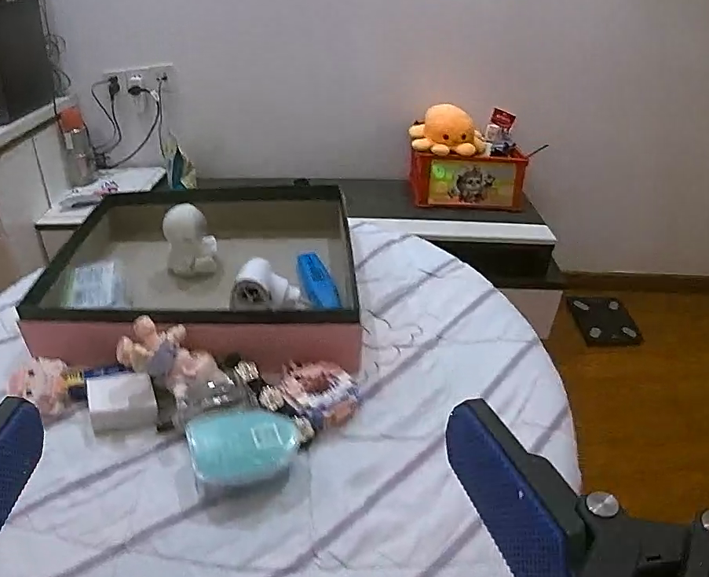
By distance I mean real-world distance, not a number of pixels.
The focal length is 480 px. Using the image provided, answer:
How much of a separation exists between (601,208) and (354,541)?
1.677 metres

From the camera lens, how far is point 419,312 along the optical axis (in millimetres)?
437

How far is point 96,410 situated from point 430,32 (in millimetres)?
1367

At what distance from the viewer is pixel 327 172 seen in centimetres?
151.8

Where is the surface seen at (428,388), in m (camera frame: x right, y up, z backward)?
(0.058, -0.075, -0.360)

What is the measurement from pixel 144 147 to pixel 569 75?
142.3cm

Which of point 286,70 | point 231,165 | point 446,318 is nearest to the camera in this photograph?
point 446,318

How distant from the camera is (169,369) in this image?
321 mm

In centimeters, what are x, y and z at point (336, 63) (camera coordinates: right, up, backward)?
(-2.9, 66.2, -133.3)

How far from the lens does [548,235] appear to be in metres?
1.254

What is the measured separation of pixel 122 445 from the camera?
0.294 m

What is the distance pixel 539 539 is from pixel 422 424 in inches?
10.33

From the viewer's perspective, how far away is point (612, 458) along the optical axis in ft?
3.654

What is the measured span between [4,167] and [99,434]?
3.628ft

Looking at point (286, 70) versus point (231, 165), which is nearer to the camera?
point (286, 70)

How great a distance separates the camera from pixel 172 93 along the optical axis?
1.351 metres

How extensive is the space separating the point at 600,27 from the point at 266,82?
1110 mm

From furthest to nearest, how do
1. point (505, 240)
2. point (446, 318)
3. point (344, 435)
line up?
point (505, 240) > point (446, 318) > point (344, 435)

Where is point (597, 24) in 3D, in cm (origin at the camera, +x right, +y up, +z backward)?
(83.7, 80.2, -125.2)

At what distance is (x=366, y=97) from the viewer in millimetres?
1393

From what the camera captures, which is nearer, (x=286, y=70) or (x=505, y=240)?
(x=505, y=240)

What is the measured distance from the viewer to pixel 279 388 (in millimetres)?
331

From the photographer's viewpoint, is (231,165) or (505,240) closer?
(505,240)
